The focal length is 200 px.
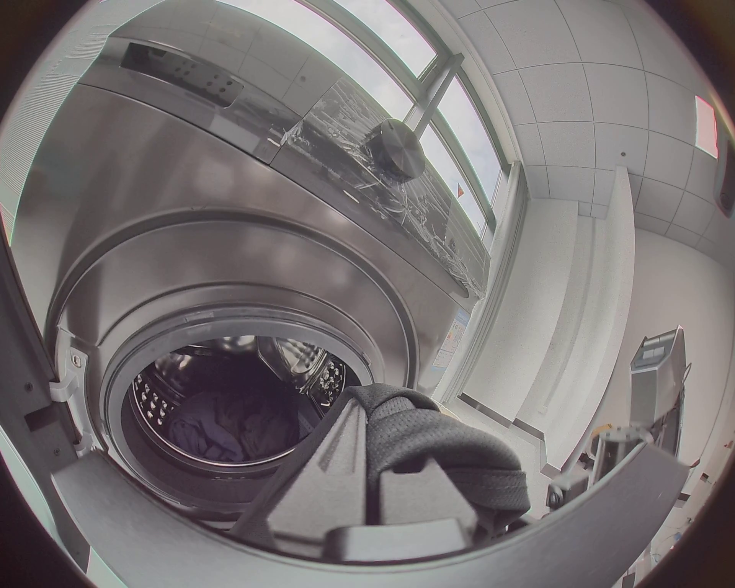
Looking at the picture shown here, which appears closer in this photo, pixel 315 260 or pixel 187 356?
pixel 315 260

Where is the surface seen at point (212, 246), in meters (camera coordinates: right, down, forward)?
(-0.106, -0.032, 0.115)

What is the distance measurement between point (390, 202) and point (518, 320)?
214.1 centimetres

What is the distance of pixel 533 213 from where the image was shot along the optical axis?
177.1 cm

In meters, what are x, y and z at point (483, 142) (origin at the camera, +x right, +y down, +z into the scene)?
(1.039, -1.341, 1.361)

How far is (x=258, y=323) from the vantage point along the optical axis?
0.469 feet

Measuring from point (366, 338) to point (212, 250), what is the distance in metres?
0.17

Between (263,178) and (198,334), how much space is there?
120 millimetres

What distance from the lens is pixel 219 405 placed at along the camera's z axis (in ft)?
1.00

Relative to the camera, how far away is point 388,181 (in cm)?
16.5

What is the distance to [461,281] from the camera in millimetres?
287

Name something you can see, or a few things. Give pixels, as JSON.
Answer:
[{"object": "garment", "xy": [437, 451]}]

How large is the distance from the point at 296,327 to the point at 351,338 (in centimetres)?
6.6

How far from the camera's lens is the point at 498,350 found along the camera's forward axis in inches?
68.53

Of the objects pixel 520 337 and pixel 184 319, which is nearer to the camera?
pixel 184 319

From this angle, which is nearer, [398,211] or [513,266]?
[398,211]

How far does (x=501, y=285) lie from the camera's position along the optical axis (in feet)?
5.68

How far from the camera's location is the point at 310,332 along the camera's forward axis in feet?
0.56
